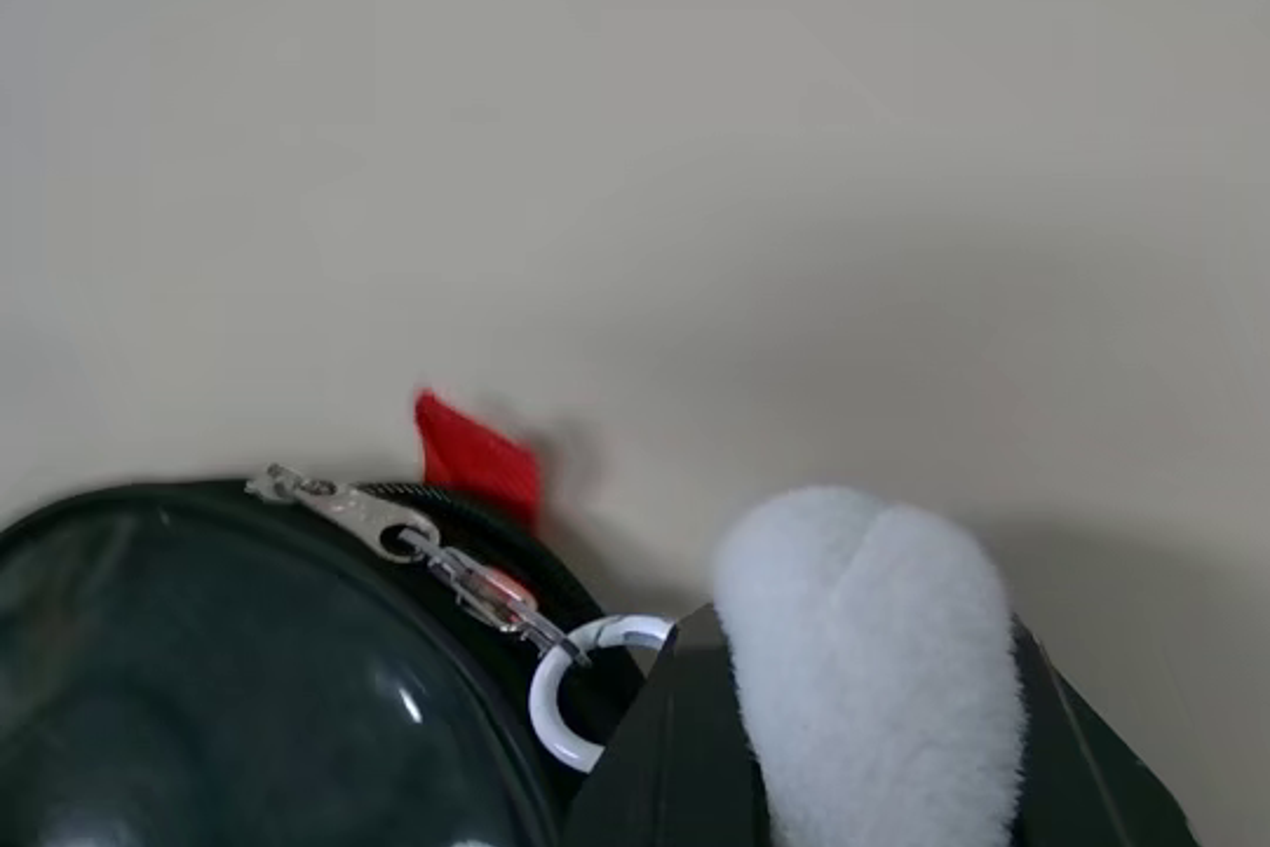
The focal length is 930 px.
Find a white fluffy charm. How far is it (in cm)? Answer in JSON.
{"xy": [869, 653], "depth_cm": 6.6}
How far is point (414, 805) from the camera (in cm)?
12.2
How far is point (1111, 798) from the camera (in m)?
0.062
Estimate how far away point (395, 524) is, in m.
0.136
